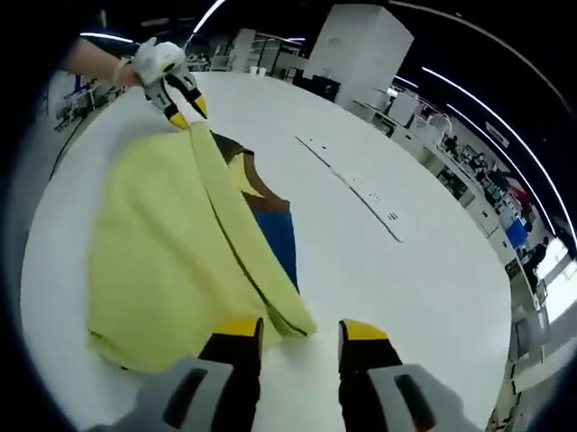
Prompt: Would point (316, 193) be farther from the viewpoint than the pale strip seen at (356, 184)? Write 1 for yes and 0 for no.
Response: 0

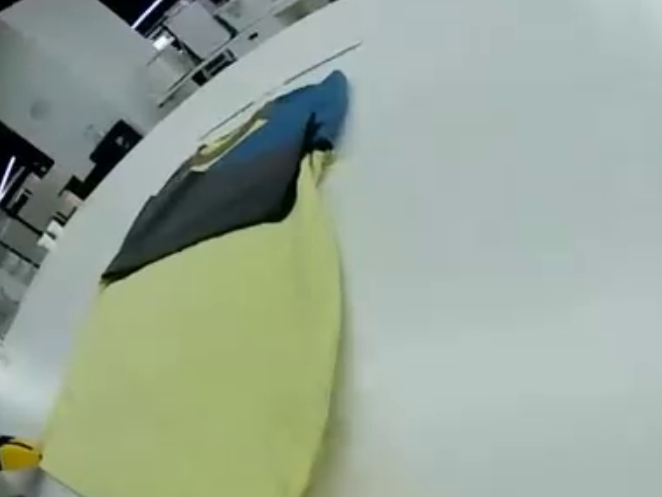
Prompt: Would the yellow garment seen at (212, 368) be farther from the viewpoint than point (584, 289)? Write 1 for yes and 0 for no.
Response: 1

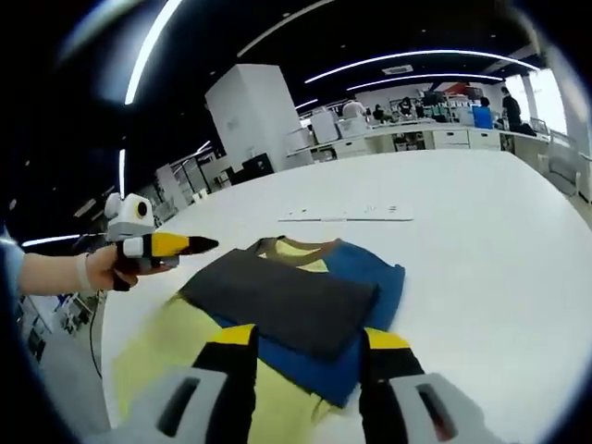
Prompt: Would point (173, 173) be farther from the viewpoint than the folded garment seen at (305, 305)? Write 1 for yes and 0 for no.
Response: 1

